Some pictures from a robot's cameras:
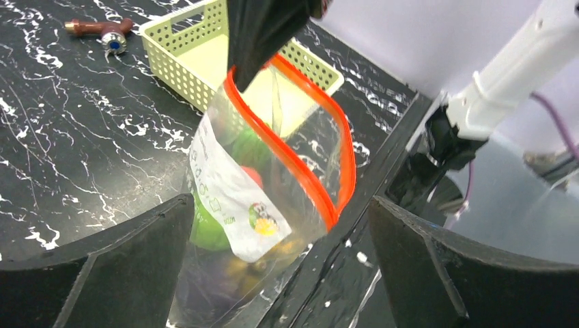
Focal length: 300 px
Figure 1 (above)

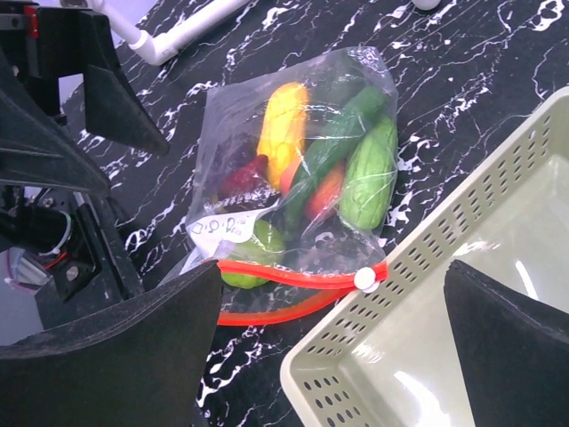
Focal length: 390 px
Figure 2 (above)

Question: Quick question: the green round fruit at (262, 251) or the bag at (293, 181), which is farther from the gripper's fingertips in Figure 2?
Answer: bag

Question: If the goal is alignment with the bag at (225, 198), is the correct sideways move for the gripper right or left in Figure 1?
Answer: left

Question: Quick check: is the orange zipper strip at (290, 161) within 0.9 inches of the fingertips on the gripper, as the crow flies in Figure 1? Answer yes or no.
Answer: No

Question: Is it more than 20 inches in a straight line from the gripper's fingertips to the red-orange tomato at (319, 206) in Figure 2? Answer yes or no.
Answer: No

